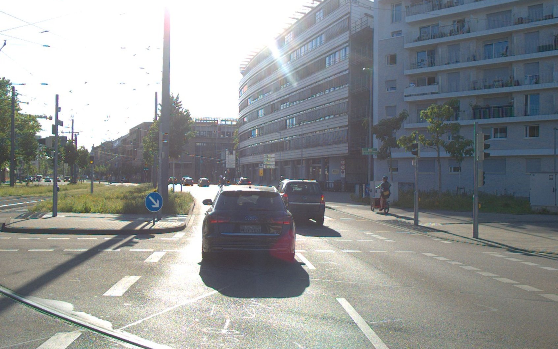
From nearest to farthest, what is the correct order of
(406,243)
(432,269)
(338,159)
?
(432,269), (406,243), (338,159)

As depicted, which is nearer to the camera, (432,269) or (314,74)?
(432,269)

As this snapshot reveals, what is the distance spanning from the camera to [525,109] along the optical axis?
165 ft

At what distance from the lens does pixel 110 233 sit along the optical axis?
15.1 metres

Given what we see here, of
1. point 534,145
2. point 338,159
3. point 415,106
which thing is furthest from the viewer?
point 338,159

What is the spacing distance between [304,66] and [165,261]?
69.5 m

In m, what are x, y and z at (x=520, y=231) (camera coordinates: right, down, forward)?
(8.45, 1.92, 18.70)

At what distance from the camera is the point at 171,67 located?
25437mm

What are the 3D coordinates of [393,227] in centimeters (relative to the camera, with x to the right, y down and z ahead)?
(466, 204, 2160)

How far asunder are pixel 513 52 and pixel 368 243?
140 feet

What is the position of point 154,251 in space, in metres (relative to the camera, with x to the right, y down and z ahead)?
(-2.79, 1.63, 11.88)

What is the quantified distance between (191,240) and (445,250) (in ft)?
22.2

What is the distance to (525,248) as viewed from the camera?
14785 mm

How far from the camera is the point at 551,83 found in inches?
1917

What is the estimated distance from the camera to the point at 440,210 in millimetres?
28600

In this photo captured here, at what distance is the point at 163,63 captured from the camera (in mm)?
24612

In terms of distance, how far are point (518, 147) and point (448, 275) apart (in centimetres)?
4595

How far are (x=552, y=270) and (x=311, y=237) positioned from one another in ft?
23.8

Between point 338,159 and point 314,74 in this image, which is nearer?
point 338,159

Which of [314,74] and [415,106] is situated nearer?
[415,106]

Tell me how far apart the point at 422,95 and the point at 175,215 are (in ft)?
130

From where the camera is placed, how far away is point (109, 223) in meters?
19.1

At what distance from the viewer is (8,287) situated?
7.40m
